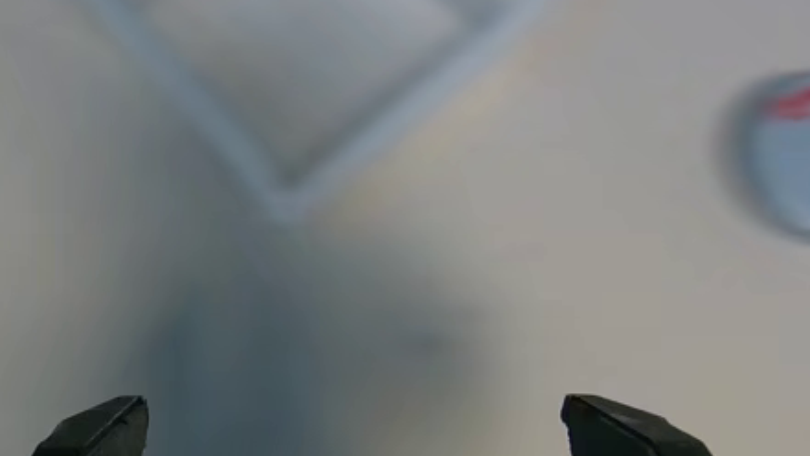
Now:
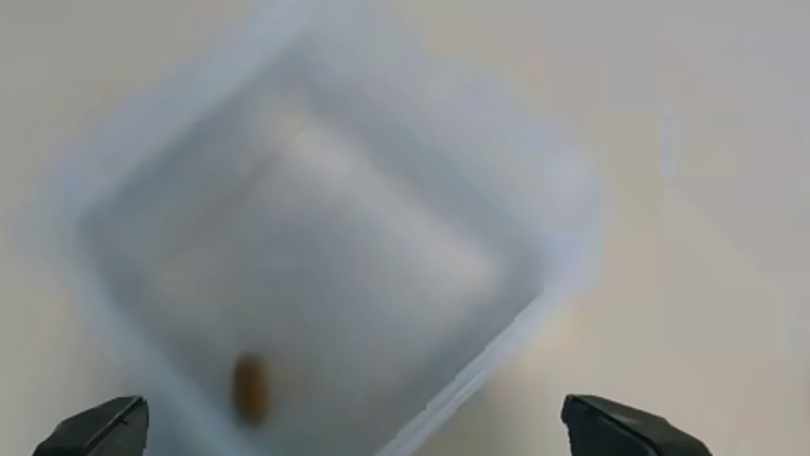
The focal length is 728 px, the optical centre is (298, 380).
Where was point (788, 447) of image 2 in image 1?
[691, 185]
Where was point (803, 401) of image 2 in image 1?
[710, 147]
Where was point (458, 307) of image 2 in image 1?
[414, 49]
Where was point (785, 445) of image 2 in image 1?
[688, 183]
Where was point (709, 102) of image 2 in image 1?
out of view
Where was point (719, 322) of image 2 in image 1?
[649, 74]
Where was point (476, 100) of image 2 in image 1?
out of view
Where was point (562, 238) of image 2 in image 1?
out of view
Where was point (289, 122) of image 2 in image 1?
out of view
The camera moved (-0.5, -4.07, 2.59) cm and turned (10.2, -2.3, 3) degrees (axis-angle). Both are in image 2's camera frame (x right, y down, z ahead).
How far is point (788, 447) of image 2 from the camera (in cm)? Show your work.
Match in image 1: (691, 185)
Lens distortion: small
Without the rotation = (691, 185) rotated by (-10.2, 2.3, -3) degrees = (708, 296)
Parallax in y = 296 − 447 = -151 px
Pixels from centre = 296 − 380 = -84 px
Depth = (focal length × move down − pixels from centre × move ahead) ÷ parallax = (728 × (-4.07) − (-84) × 2.59) ÷ (-151) = (-2962.96 − (-217.56)) ÷ (-151) = -2745.4 ÷ (-151) = 18.2 cm
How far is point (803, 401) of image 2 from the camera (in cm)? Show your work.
Match in image 1: (710, 147)
Lens distortion: small
Without the rotation = (710, 147) rotated by (-10.2, 2.3, -3) degrees = (722, 259)
Parallax in y = 259 − 401 = -142 px
Pixels from centre = 259 − 380 = -121 px
Depth = (focal length × move down − pixels from centre × move ahead) ÷ parallax = (728 × (-4.07) − (-121) × 2.59) ÷ (-142) = (-2962.96 − (-313.39)) ÷ (-142) = -2649.57 ÷ (-142) = 18.7 cm
